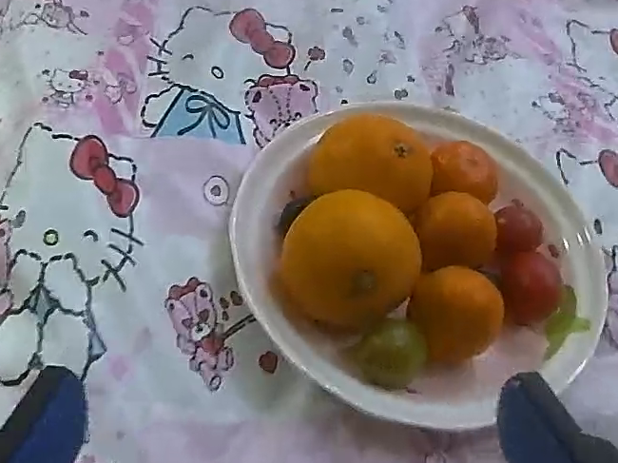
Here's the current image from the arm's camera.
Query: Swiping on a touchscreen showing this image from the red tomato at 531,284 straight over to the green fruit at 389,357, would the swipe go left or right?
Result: Left
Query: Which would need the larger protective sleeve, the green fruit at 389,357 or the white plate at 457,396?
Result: The white plate
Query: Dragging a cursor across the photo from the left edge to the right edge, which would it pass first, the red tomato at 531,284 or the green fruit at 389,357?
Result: The green fruit
